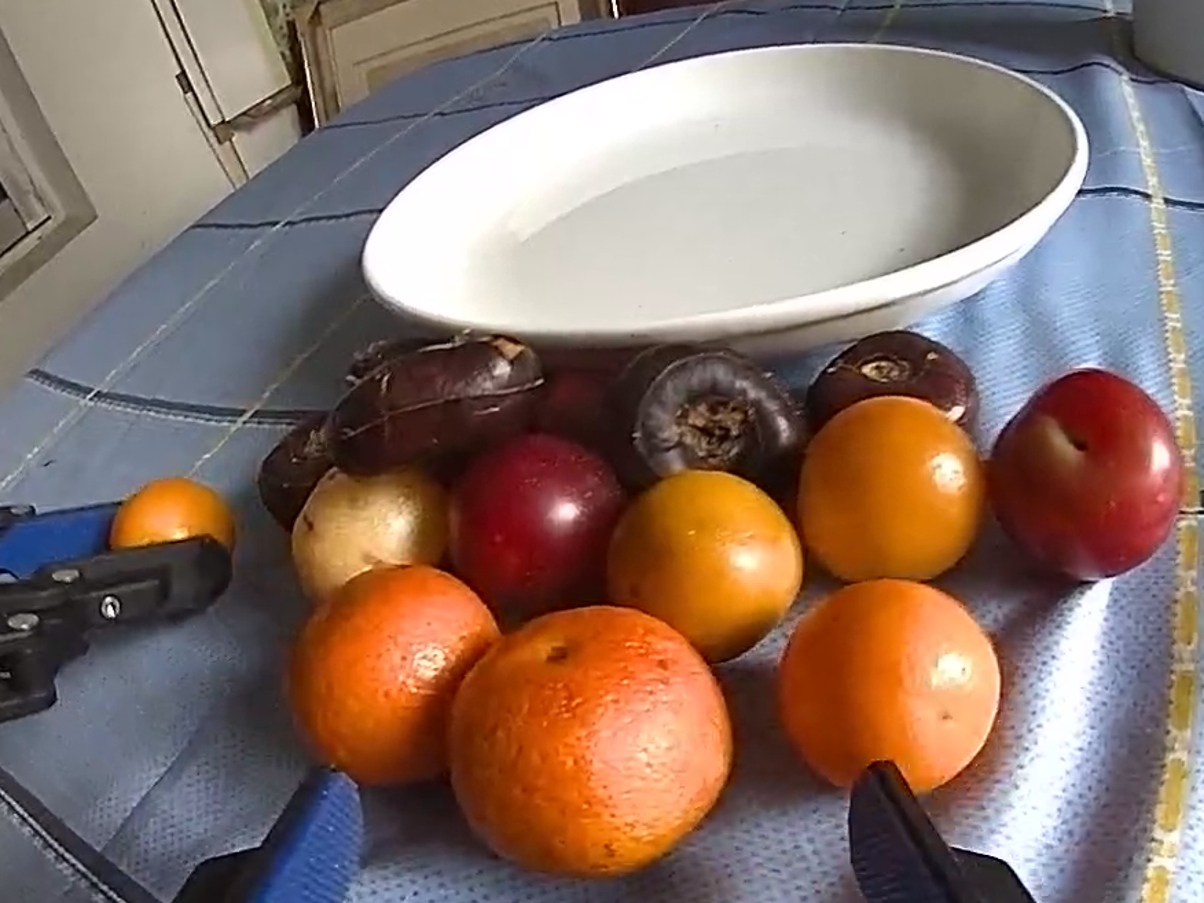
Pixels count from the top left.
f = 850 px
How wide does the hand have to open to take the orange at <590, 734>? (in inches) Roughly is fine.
approximately 2 in

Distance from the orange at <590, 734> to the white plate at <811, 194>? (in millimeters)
approximately 246 mm

